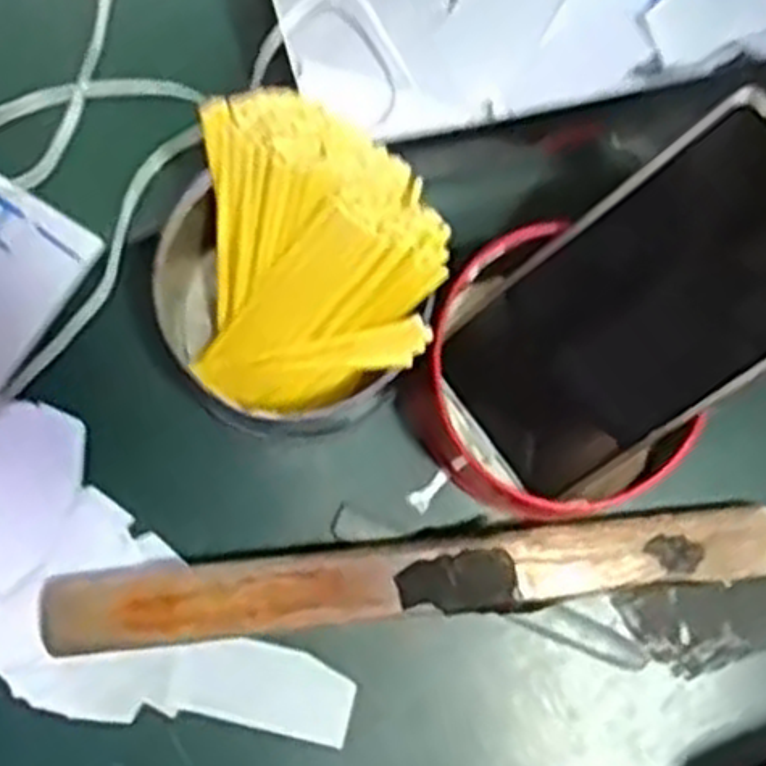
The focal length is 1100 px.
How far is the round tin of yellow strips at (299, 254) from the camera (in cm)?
40.5
